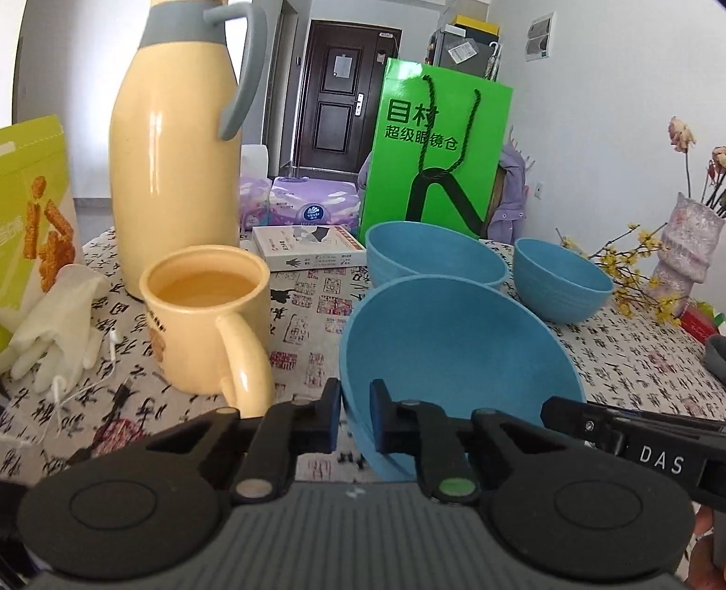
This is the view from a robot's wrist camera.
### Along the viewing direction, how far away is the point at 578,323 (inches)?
Around 16.2 inches.

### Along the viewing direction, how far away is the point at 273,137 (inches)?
Around 143.7 inches.

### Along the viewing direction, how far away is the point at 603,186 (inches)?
Around 47.5 inches.

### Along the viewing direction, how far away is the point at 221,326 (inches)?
Around 7.5 inches.

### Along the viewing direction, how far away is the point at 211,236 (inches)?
Around 12.1 inches.

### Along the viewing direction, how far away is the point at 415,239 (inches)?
Around 16.0 inches.

